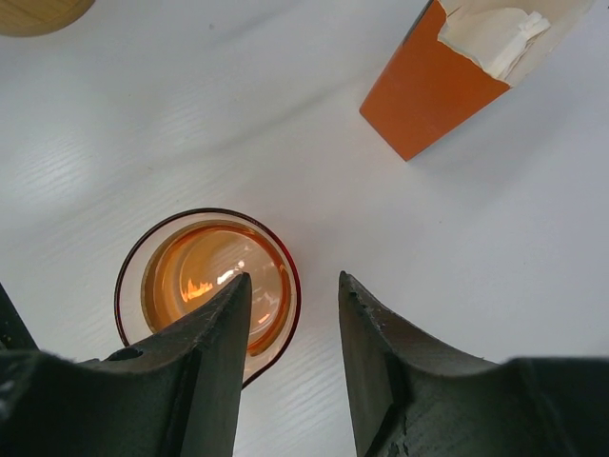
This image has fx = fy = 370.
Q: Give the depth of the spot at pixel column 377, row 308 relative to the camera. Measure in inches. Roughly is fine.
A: about 4 inches
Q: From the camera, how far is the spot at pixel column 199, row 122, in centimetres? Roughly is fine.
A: about 28 centimetres
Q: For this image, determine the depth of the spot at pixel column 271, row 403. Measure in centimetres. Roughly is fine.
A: about 27 centimetres
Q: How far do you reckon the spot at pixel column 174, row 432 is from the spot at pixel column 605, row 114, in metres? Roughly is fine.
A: about 0.40 metres
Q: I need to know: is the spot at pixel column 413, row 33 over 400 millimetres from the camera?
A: no
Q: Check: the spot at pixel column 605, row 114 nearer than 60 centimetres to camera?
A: yes
